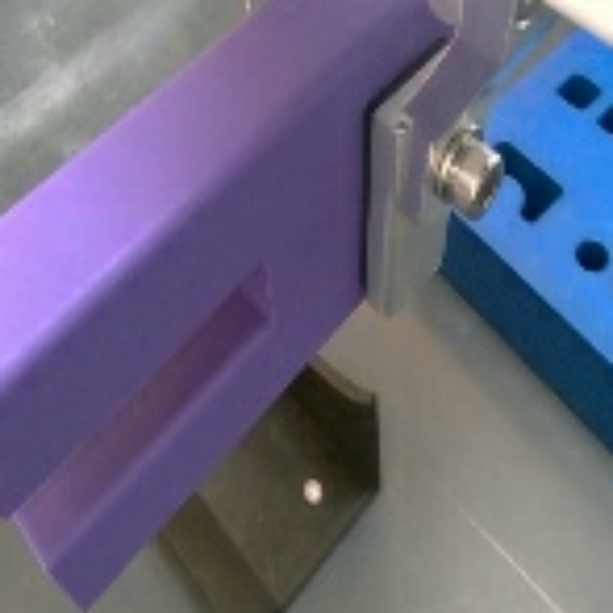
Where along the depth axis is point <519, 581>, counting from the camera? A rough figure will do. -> Roughly 33 centimeters.
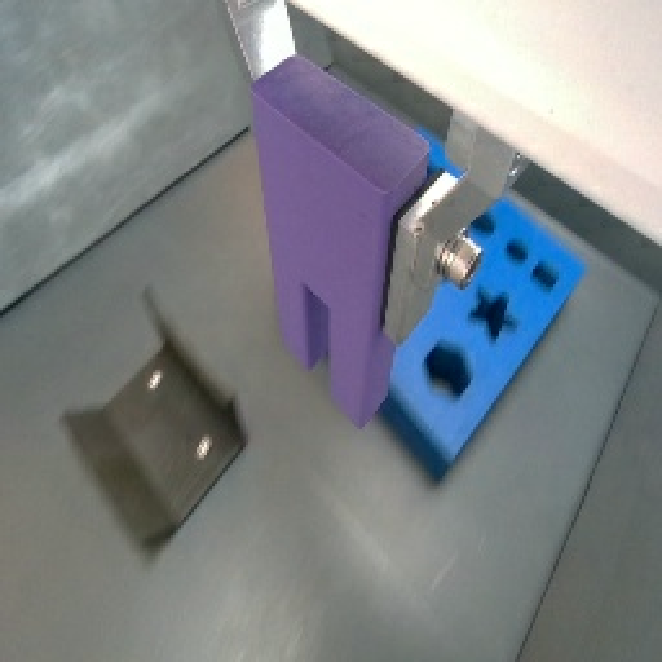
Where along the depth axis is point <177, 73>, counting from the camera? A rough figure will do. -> Roughly 51 centimeters.
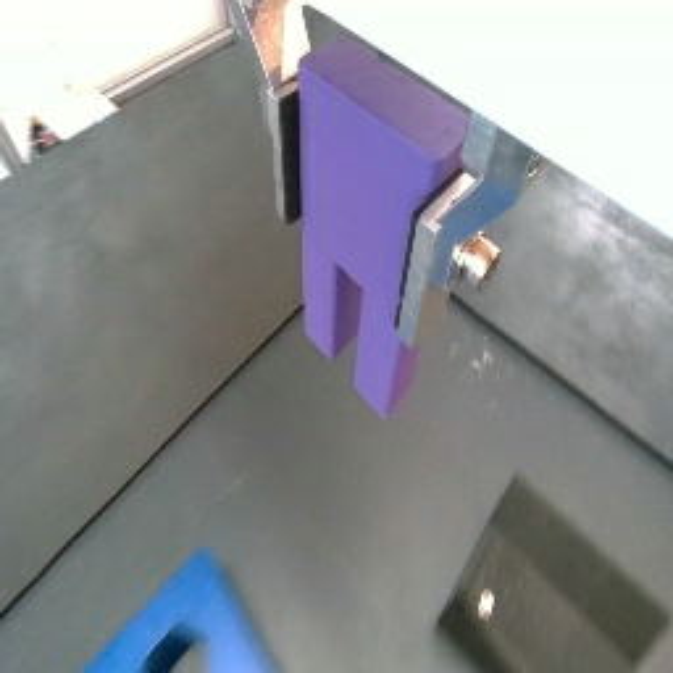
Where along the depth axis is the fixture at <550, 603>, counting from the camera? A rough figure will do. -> Roughly 32 centimeters.
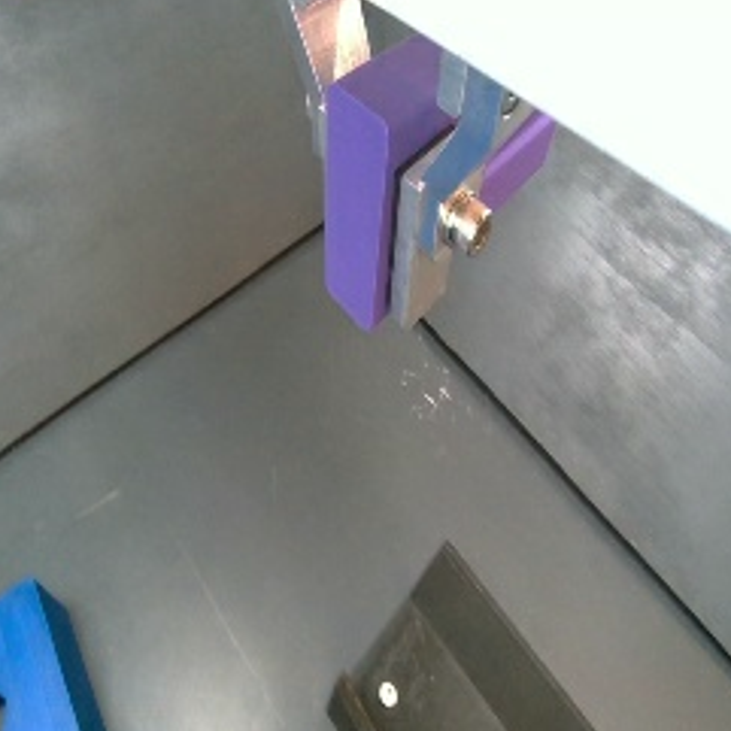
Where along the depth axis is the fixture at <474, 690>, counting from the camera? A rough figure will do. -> Roughly 31 centimeters.
